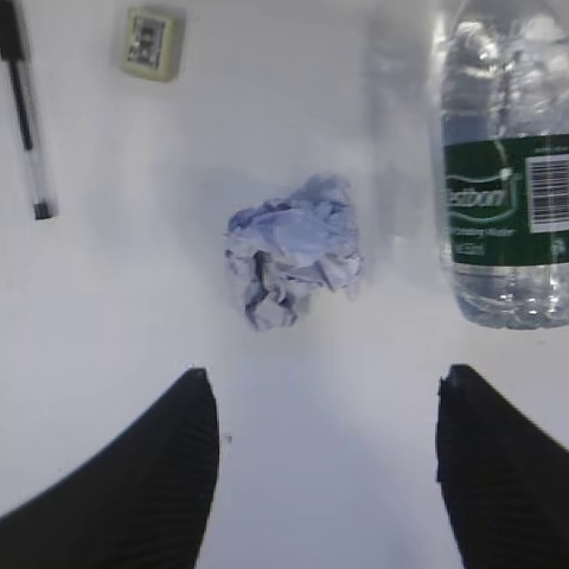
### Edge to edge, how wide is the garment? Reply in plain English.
I can't see the garment here.

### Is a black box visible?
nope

